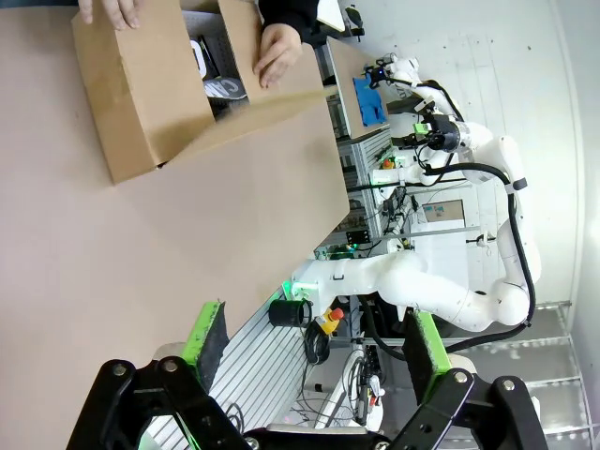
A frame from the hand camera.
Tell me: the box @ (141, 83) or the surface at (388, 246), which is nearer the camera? the box @ (141, 83)
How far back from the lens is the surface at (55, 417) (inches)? 11 inches
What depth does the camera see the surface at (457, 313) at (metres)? 0.81 metres
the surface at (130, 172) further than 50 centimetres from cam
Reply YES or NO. NO
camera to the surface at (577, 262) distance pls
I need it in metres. 2.90 metres
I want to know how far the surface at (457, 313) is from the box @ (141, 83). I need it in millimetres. 854 millimetres
